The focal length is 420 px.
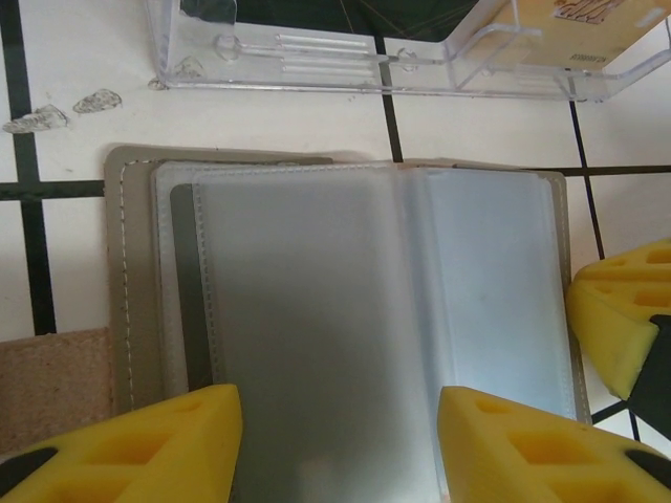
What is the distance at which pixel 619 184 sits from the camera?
18.9 centimetres

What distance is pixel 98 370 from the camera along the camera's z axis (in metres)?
0.09

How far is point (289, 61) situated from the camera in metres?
0.12

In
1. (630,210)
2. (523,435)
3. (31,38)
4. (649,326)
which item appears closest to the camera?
(523,435)

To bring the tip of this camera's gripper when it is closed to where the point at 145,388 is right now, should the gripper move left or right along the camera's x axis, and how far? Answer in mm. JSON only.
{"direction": "left", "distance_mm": 44}

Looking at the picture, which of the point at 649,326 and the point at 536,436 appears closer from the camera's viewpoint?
the point at 536,436

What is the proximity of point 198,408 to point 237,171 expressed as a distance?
0.06 meters

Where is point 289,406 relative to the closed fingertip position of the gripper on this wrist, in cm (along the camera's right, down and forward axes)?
(-1.2, 0.2, 0.5)

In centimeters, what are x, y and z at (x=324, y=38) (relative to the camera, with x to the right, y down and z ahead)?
(-0.3, -6.6, 12.6)

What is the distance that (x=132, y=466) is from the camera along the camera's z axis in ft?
0.20

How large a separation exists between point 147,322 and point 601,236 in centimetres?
18.1

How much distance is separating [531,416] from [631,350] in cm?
7.3

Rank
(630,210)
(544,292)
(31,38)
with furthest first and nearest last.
(630,210)
(544,292)
(31,38)

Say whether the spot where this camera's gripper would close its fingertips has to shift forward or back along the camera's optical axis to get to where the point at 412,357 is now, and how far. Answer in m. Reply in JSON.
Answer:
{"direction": "forward", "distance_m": 0.020}

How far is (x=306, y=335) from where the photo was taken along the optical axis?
102mm

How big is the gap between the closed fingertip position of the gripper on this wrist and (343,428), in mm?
13

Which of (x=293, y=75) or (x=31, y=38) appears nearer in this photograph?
(x=31, y=38)

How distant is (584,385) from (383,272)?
105mm

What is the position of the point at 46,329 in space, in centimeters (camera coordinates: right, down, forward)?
(-6.1, 1.6, 8.7)

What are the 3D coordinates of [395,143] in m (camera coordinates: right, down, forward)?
(0.020, -0.036, 0.135)

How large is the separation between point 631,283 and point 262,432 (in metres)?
0.13

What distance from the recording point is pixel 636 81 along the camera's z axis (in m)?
0.21

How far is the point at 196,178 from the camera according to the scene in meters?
0.10

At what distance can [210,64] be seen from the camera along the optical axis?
0.11 metres

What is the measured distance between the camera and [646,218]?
0.20 m

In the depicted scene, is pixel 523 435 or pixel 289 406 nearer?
pixel 523 435

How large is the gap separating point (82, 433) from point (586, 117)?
214 mm
